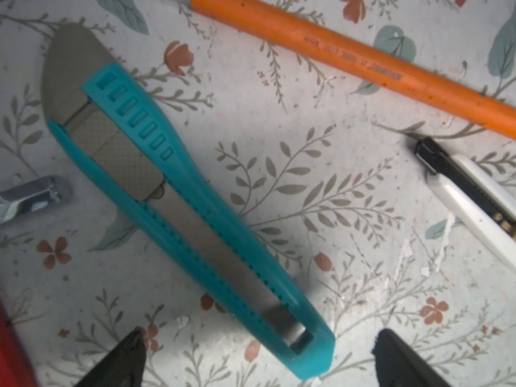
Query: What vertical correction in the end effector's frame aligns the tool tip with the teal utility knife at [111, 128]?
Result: up: 65 mm
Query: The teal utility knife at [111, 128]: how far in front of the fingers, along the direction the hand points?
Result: 32 mm
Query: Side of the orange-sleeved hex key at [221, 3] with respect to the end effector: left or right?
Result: left
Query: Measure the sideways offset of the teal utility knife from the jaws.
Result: left: 51 mm
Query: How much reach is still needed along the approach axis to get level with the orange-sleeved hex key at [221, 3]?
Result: 57 mm
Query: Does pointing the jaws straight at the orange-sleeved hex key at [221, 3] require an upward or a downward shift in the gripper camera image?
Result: up
